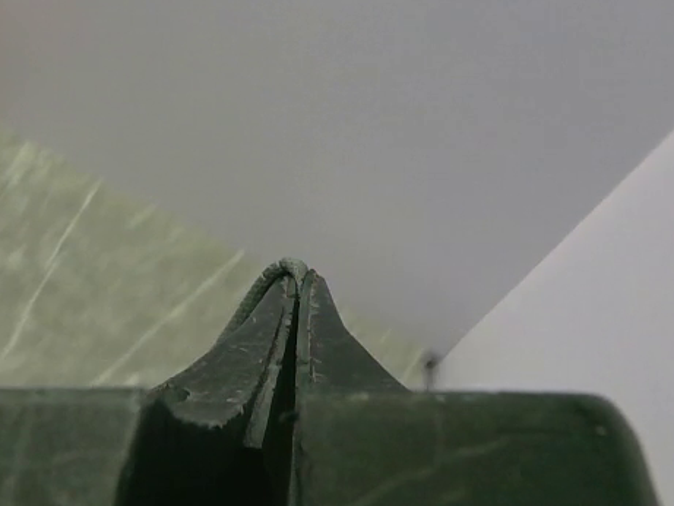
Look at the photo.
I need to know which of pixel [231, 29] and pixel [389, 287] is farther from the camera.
pixel [389, 287]

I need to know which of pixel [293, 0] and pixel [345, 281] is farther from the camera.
pixel [345, 281]

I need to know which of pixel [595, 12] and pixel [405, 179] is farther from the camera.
pixel [405, 179]

